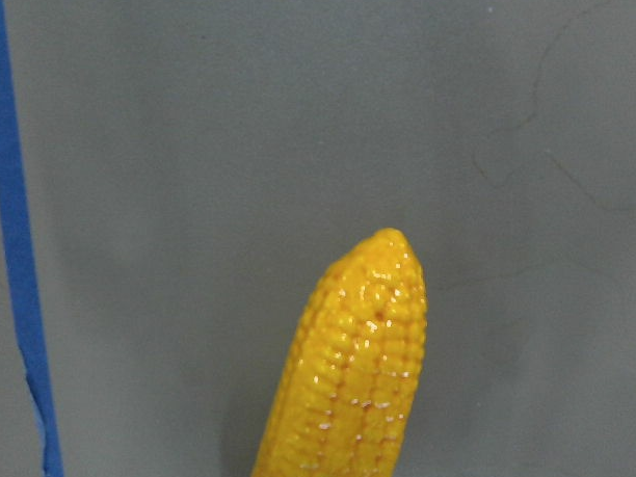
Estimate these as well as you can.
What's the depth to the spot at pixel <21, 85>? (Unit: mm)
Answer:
Roughly 154 millimeters from the viewpoint.
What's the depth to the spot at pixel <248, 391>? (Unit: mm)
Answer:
I'd say 175 millimeters.
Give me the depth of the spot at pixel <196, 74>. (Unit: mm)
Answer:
Its depth is about 154 millimeters.
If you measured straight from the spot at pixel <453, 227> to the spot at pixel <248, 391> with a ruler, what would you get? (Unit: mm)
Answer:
Close to 94 millimeters.
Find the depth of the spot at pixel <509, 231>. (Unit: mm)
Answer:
It's roughly 165 millimeters from the lens.
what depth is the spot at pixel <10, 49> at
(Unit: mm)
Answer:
The camera is 152 millimeters from the spot at pixel <10, 49>.
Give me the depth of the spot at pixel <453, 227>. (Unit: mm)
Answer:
Approximately 165 millimeters.
